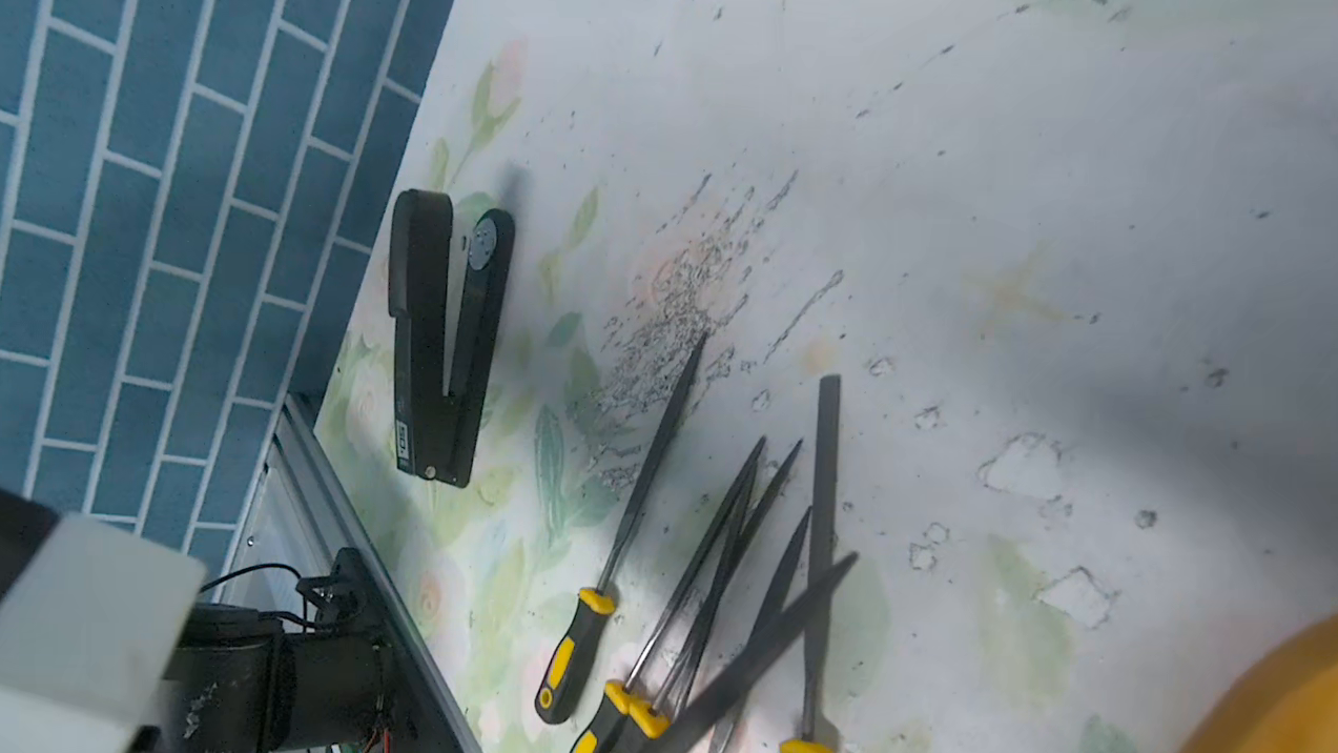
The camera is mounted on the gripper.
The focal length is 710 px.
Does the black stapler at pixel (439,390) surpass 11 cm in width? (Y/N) N
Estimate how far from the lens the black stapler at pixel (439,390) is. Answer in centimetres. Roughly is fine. Estimated at 40 cm.
